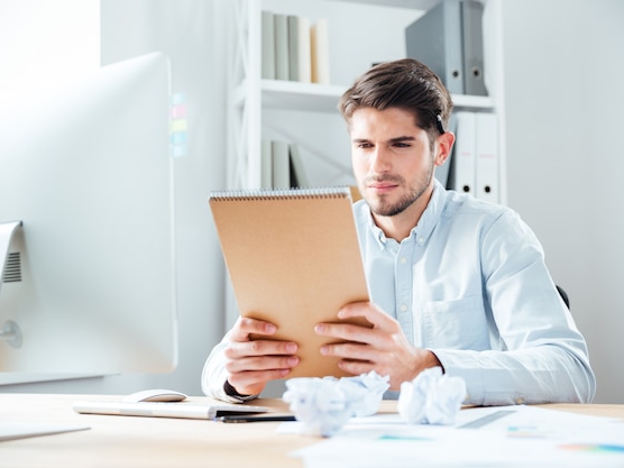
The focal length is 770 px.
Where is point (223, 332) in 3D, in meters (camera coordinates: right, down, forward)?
(-0.29, 0.32, 2.54)

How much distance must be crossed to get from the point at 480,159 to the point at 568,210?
2.38ft

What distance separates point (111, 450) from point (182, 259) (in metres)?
1.70

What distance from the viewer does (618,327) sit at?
3.04 m

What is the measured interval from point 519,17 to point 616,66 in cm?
48

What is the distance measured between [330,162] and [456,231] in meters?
1.04

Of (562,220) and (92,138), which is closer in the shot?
(92,138)

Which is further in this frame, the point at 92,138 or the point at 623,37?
the point at 623,37

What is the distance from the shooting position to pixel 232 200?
1.02 m

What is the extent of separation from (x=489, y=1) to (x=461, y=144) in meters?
0.50

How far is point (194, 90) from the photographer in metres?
2.56

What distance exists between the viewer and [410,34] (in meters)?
2.67

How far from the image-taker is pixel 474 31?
252 cm

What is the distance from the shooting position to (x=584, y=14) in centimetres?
314

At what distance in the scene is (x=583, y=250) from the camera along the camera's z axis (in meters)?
3.04

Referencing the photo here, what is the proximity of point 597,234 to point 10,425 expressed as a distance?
2557 millimetres

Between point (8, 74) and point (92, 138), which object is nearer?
point (92, 138)

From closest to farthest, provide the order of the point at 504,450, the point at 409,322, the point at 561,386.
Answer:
1. the point at 504,450
2. the point at 561,386
3. the point at 409,322

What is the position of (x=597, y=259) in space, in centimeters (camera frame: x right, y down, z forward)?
(113, 10, 305)

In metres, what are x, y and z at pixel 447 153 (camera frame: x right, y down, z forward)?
(0.34, -0.20, 1.92)

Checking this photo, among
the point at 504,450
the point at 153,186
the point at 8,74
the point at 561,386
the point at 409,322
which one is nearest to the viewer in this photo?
the point at 504,450

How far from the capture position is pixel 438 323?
1.64m

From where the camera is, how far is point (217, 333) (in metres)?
2.55
